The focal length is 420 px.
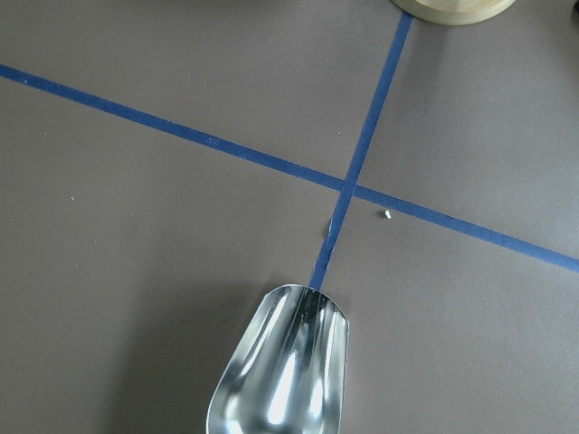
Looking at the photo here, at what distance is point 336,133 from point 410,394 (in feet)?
0.737

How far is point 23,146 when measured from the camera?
1.149ft

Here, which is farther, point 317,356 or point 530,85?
point 530,85

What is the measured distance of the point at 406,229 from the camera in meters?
0.349

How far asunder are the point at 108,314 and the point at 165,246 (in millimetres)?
72

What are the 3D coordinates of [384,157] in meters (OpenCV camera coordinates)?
(0.079, -0.049, 0.352)

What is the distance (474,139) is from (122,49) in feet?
1.008

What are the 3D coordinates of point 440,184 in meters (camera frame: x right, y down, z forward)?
(0.125, -0.026, 0.351)

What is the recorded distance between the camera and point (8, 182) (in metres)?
0.349

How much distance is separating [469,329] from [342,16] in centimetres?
28.4

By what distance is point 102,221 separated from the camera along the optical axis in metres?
0.348

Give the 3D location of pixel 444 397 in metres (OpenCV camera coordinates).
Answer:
(0.127, 0.150, 0.344)

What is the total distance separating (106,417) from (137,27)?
326mm

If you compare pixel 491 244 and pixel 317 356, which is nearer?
pixel 317 356

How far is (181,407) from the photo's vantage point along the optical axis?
342 millimetres

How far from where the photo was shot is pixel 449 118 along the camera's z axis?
0.354 metres

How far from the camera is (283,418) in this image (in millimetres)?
315

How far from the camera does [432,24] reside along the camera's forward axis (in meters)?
0.357

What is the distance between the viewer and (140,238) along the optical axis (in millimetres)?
348

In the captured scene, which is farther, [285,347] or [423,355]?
[423,355]

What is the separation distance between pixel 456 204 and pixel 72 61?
346 mm
